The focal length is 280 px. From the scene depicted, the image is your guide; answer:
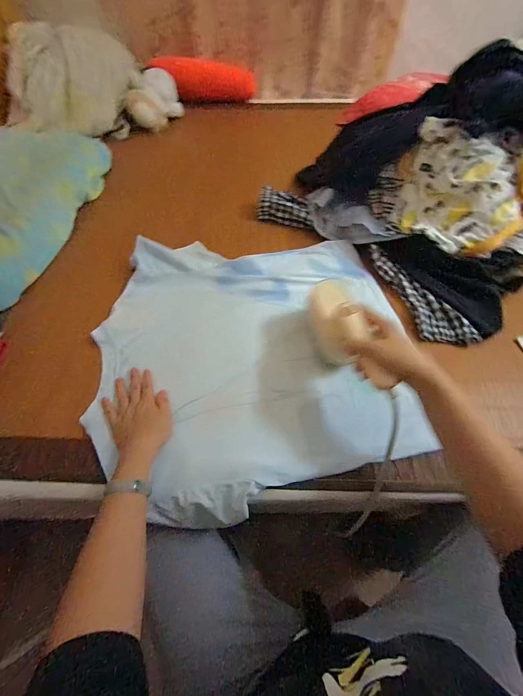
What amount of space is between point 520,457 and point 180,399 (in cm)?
45.4

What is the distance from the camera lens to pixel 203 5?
0.97m

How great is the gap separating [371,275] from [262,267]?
23.7 cm

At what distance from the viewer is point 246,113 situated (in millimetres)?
1068

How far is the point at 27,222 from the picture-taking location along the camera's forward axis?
0.61 meters

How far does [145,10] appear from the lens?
97.2cm

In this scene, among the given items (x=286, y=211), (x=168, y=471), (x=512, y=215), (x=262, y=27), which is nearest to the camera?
(x=168, y=471)

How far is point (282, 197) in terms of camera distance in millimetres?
696

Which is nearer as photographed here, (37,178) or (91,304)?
(91,304)

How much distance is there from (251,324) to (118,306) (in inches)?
10.17

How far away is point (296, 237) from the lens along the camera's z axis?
0.69 metres

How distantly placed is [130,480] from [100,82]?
117.6 centimetres

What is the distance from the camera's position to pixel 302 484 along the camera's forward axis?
1.327 ft

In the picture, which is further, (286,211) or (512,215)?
(286,211)

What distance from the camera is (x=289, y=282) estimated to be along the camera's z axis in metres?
0.59

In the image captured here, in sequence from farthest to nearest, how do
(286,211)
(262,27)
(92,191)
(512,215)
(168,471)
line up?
(262,27)
(92,191)
(286,211)
(512,215)
(168,471)

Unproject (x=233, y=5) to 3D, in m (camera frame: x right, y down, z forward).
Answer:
(-0.097, -1.200, 0.979)

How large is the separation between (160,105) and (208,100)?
205 mm

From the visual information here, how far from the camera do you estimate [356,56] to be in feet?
3.53

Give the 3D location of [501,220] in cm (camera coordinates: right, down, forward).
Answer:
(45.1, -24.1, 52.6)

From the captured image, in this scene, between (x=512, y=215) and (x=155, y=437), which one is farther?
(x=512, y=215)

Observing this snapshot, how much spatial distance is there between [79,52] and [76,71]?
66 millimetres

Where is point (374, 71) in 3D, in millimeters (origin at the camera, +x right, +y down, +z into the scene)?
(453, -1107, 1119)
